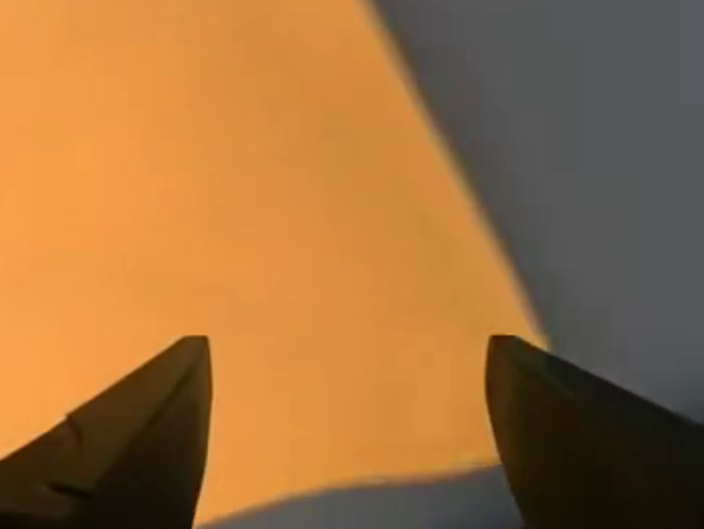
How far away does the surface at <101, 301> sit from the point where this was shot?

0.202 metres

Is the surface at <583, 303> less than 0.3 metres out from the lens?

Yes

